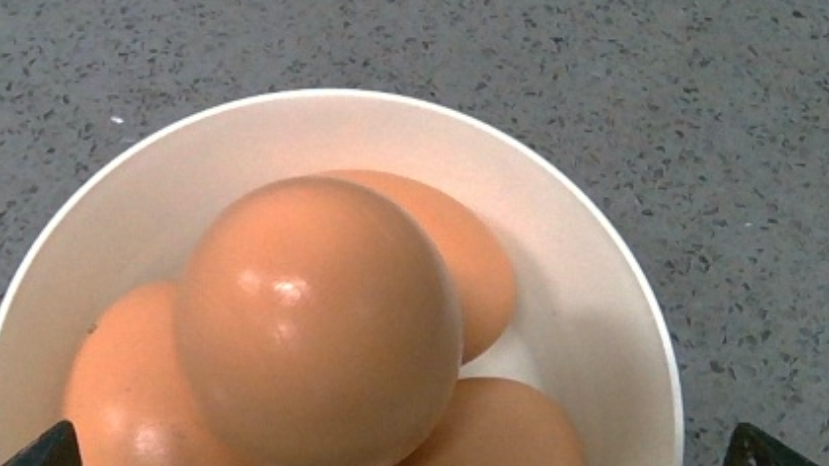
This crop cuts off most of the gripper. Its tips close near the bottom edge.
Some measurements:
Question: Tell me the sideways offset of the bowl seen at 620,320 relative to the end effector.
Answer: Right by 4.5 centimeters.

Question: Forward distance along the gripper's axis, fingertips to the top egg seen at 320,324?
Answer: 0.7 centimeters.

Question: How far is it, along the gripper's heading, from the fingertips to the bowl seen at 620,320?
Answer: 4.1 centimeters.

